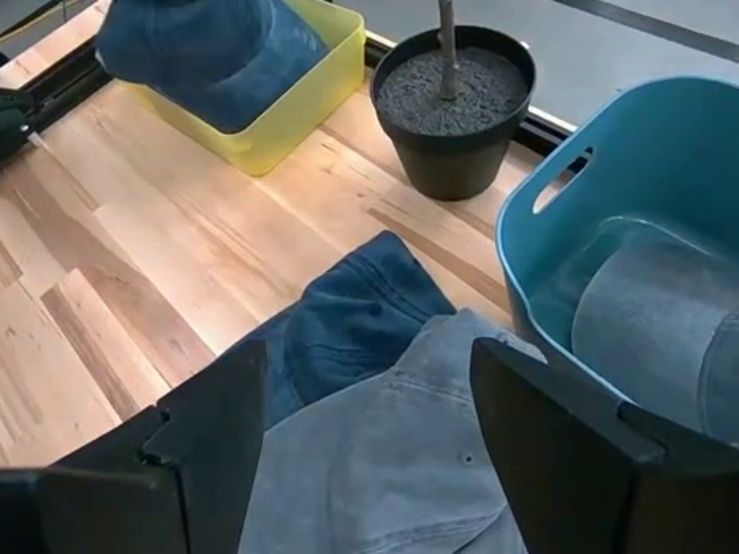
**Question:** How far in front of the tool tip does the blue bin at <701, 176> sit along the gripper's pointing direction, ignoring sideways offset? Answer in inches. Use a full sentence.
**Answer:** The fingertips would draw even with the blue bin at <701, 176> after a forward move of 10 inches.

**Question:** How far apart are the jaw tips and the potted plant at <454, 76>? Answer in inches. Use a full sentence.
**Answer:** The straight-line distance between the gripper tips and the potted plant at <454, 76> is 13 inches.

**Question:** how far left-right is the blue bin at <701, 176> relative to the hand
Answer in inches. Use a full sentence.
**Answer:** The arm's lateral step to align the jaws with the blue bin at <701, 176> is 10 inches right.

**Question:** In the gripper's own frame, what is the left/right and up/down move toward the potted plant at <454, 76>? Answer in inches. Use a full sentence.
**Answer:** The alignment correction needed for the potted plant at <454, 76> in gripper coordinates is 3 inches right and 2 inches up.

